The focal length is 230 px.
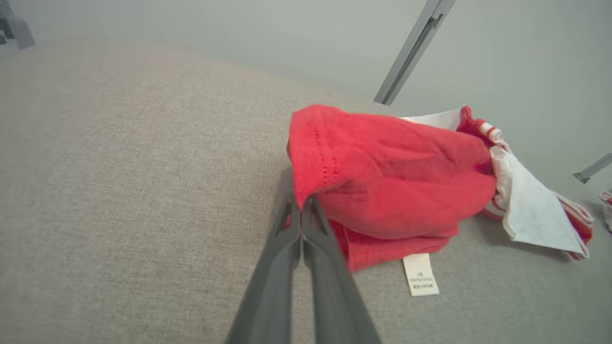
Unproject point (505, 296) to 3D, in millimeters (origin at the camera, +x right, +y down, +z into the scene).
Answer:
(175, 100, 197)

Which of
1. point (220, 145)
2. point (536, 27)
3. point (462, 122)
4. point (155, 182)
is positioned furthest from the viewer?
point (536, 27)

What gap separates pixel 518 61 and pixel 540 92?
164mm

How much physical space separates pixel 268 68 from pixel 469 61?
566 mm

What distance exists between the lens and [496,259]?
221mm

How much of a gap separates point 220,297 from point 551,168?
1359mm

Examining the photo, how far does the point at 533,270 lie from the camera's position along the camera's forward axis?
0.227m

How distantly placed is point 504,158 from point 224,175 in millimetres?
254

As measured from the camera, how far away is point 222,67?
0.337 meters

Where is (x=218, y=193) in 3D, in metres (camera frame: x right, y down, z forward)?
(-0.068, 0.009, 0.182)

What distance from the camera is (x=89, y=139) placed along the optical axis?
0.184 m

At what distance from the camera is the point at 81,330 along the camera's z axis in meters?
0.113

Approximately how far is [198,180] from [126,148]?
66mm

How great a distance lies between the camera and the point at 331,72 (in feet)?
2.164

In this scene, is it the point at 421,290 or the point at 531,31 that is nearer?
the point at 421,290

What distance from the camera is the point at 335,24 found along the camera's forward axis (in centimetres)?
57.1

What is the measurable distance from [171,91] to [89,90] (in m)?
0.076

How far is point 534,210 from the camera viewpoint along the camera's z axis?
0.225 meters

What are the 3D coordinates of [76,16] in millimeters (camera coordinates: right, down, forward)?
(-560, -408, 529)

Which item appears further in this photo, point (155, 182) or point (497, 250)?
point (497, 250)

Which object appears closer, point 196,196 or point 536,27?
point 196,196

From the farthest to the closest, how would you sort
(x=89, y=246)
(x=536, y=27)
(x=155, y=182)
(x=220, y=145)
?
1. (x=536, y=27)
2. (x=220, y=145)
3. (x=155, y=182)
4. (x=89, y=246)

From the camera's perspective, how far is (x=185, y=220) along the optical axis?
161mm
